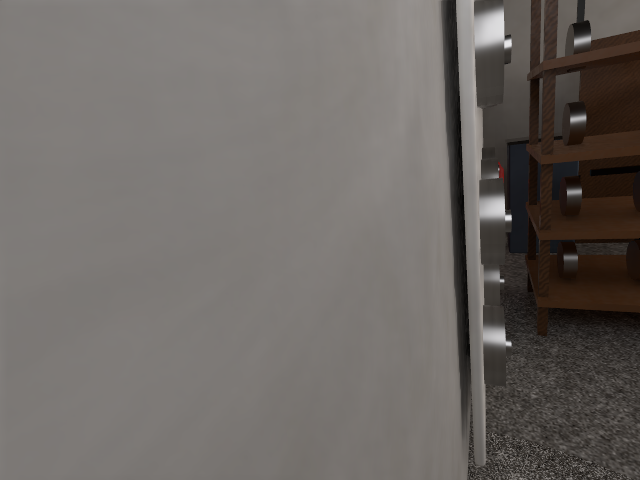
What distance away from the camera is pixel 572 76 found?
15.585 ft

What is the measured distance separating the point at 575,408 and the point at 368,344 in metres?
2.684

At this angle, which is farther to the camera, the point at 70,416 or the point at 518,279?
the point at 518,279

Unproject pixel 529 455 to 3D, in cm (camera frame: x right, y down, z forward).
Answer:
(123.9, 127.4, 203.2)

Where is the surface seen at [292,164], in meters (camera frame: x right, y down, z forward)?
(-0.021, -0.057, 0.257)

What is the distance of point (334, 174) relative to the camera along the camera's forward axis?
0.328 m

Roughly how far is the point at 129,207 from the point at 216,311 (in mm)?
71

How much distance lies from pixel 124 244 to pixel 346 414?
0.289 metres

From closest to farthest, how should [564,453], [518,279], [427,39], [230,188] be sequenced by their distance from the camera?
1. [230,188]
2. [427,39]
3. [564,453]
4. [518,279]

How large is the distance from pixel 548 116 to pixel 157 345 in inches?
121.76

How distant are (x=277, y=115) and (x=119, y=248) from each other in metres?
0.147

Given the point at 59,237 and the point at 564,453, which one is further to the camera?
the point at 564,453

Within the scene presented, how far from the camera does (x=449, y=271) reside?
1.283 m

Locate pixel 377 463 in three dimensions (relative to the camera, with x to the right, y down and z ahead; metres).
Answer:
(0.073, 0.282, 0.434)

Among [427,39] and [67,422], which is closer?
[67,422]

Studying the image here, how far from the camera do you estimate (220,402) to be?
18.4 centimetres

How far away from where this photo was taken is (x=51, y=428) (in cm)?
11.3

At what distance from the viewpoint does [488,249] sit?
1.547m

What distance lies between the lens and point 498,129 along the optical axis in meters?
5.311

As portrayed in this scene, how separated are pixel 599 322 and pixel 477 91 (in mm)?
2855

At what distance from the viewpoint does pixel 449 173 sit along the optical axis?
53.36 inches

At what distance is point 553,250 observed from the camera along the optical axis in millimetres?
4605

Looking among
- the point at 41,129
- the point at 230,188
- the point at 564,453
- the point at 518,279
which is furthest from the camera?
the point at 518,279
